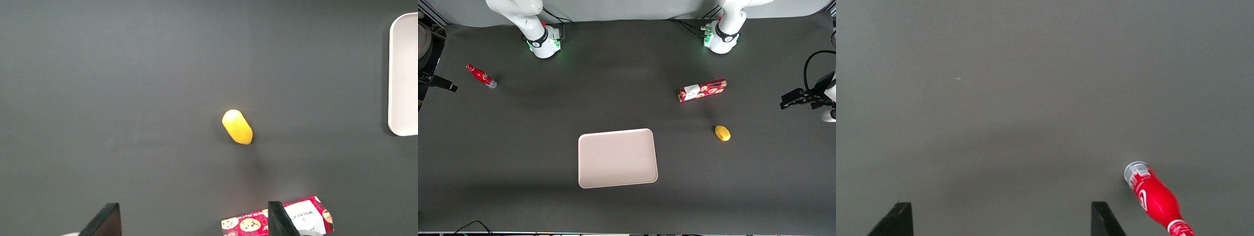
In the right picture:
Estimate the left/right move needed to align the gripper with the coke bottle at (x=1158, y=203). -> 0.223 meters right
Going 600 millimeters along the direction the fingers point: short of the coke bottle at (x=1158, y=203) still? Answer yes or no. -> No
